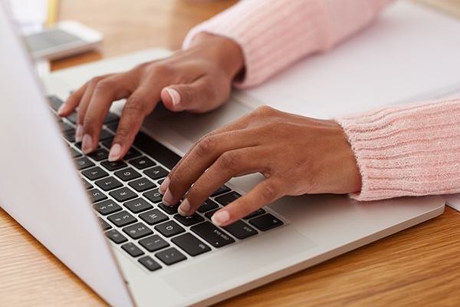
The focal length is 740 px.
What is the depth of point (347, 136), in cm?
76.8
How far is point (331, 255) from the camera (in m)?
0.677
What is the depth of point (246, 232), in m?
0.691
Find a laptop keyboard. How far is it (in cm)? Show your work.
Location: (146, 206)
Edges: (49, 98), (224, 245)
Apparent size = sqrt((224 - 49)^2 + (245 - 98)^2) = 229 px
Physical size: about 22.0 cm
Distance = focal length * physical size / apparent size = 740 * 22.0 / 229 = 71.1 cm
